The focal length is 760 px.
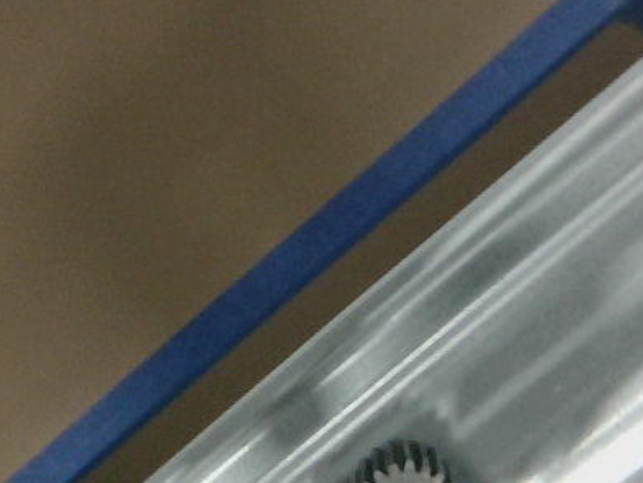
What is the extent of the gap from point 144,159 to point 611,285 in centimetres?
9.7

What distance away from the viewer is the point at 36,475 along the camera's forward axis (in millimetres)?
164

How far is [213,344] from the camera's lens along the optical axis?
0.158 metres

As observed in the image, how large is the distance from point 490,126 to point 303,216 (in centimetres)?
4.1

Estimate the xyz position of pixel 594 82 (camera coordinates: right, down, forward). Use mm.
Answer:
(53, -31, 148)

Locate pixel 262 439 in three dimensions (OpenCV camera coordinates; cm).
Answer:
(-1.2, 4.1, 15.5)

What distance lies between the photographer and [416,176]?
153 millimetres

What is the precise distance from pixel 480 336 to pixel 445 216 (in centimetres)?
2.5

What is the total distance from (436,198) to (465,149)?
11mm

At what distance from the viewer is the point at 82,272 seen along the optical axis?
0.526 feet

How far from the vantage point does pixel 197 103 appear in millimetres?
156

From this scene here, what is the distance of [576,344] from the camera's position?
0.150 meters

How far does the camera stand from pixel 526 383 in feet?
0.496

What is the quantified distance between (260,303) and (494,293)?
0.048 metres

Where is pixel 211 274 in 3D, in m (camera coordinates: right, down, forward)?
(-0.023, 0.007, 0.158)

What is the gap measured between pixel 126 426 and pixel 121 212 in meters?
0.045

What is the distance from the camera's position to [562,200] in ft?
0.483

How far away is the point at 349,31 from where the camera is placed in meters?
0.152
